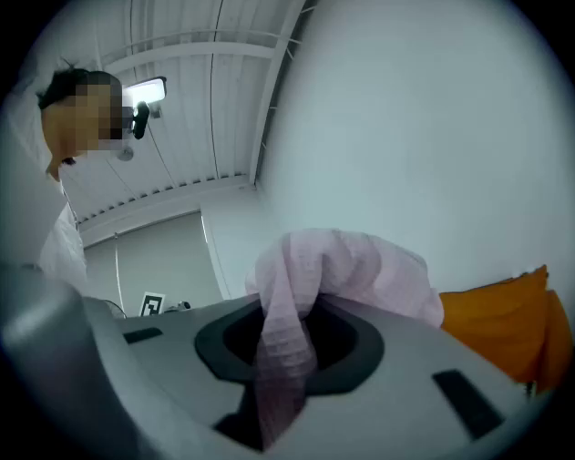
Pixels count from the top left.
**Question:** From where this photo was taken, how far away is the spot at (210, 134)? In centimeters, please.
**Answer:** 140 cm

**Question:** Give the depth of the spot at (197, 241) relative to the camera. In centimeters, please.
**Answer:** 169 cm

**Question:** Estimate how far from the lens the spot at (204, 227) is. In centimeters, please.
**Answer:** 173 cm

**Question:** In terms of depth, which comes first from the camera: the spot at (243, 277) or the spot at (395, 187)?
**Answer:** the spot at (395, 187)

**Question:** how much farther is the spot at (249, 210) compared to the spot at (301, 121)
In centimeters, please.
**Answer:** 100 cm

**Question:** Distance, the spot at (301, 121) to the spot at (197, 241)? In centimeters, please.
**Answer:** 187 cm

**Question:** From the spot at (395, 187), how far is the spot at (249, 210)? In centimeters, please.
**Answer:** 183 cm

